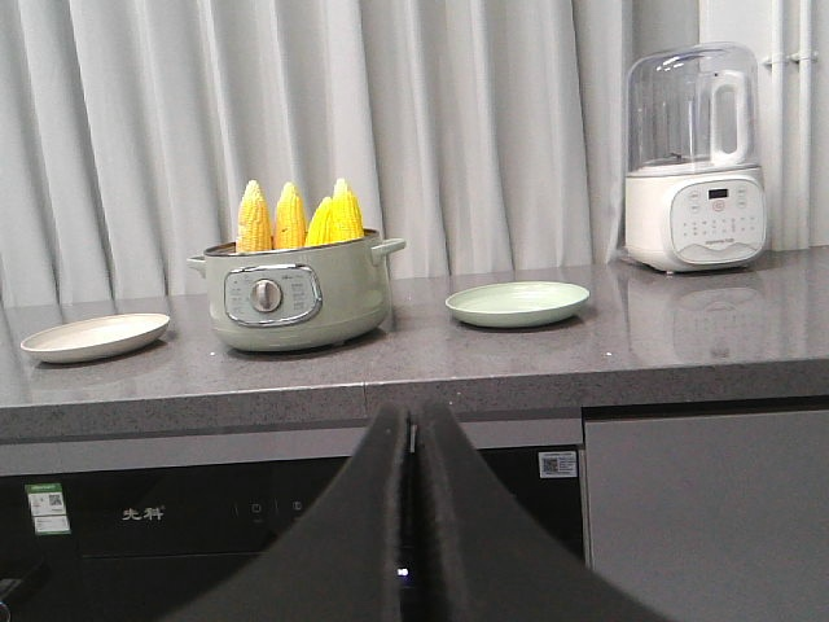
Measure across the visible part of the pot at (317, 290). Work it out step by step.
Actual size ≈ 23.0 cm
Opposite edges: (210, 301), (388, 284)
Apparent size = sqrt((388 - 210)^2 + (301 - 284)^2) = 179 px
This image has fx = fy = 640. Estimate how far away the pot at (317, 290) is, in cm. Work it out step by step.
Distance from the camera = focal length * actual size / apparent size = 640 * 23.0 / 179 = 82.2 cm
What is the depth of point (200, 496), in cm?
73.8
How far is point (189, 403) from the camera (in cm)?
70.1
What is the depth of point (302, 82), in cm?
125.1
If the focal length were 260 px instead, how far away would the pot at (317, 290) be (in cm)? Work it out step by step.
Distance from the camera = focal length * actual size / apparent size = 260 * 23.0 / 179 = 33.4 cm
